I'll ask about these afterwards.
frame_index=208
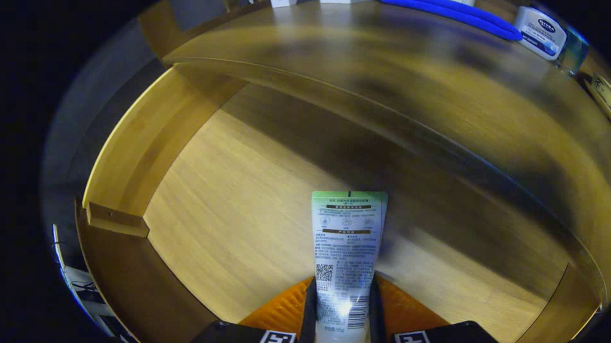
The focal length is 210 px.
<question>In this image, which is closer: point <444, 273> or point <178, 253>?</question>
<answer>point <444, 273></answer>
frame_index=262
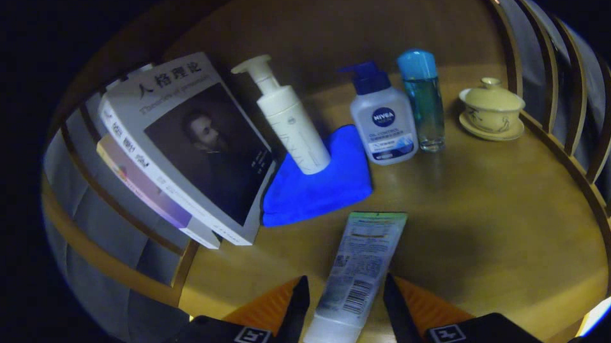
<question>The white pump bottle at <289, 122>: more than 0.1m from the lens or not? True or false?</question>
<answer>true</answer>
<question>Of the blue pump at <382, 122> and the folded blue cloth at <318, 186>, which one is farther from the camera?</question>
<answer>folded blue cloth</answer>
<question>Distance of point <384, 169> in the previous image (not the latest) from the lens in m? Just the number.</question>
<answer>0.17</answer>
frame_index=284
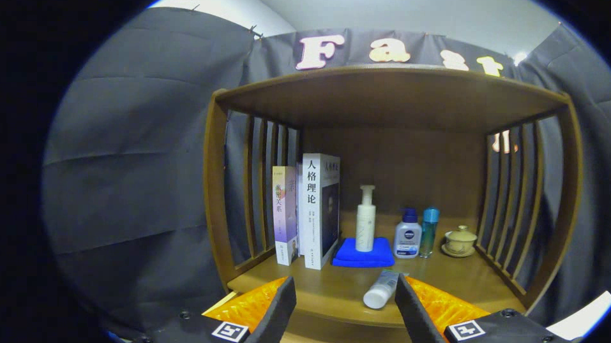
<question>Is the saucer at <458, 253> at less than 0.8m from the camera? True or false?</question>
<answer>true</answer>
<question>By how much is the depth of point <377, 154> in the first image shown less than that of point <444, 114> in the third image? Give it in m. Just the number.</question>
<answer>0.15</answer>
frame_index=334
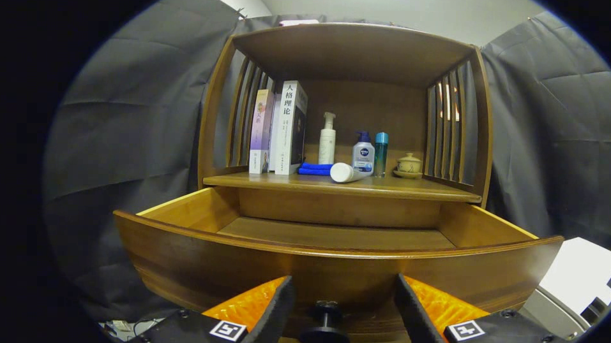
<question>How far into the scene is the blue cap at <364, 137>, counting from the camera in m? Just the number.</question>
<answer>0.55</answer>
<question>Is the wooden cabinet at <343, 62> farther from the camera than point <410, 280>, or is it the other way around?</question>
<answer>wooden cabinet at <343, 62></answer>
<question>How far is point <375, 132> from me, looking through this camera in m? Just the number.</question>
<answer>0.64</answer>
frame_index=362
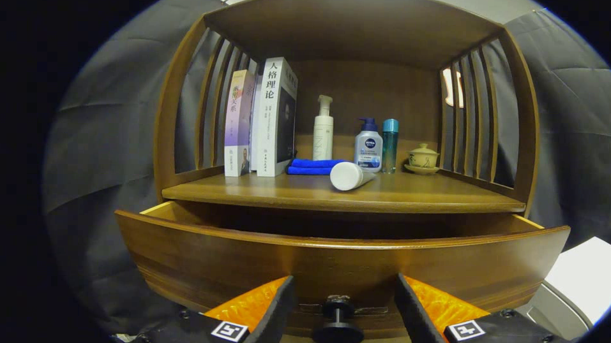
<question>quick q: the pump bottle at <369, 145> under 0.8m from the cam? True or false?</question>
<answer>true</answer>
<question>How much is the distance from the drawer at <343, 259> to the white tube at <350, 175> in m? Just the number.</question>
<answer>0.14</answer>
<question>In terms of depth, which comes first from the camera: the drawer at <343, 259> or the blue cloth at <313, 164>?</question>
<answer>drawer</answer>
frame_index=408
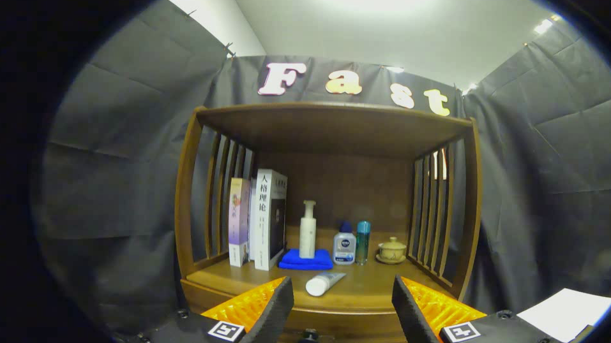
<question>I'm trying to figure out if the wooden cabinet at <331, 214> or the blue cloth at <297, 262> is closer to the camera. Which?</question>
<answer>blue cloth</answer>
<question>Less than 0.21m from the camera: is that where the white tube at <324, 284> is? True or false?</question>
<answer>false</answer>
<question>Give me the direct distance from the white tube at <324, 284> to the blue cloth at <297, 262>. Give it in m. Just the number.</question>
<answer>0.16</answer>
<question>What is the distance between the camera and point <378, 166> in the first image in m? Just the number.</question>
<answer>0.18</answer>
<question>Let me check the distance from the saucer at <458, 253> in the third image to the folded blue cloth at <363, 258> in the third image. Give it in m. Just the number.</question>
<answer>0.24</answer>
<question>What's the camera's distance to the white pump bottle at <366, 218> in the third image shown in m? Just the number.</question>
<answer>0.44</answer>
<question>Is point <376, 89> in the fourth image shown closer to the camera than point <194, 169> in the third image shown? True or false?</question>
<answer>true</answer>
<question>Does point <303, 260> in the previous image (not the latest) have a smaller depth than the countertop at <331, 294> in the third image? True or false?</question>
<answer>true</answer>
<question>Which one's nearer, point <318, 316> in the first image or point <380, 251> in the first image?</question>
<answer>point <318, 316> in the first image</answer>
